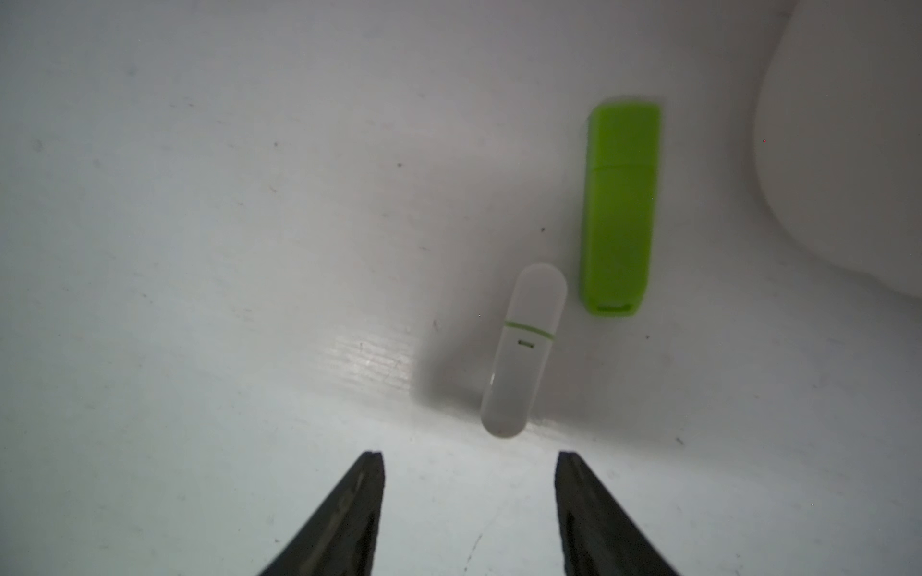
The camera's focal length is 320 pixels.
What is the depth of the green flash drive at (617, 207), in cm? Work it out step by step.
True span ≈ 1.9 cm
Edge pixels: (584, 206), (654, 210)
Apparent span = sqrt((654 - 584)^2 + (210 - 206)^2) = 70 px
Distance = focal length * true span / apparent span = 320 * 1.9 / 70 = 8.7 cm
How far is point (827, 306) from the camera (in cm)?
10.0
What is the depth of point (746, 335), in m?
0.104
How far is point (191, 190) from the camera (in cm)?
10.4
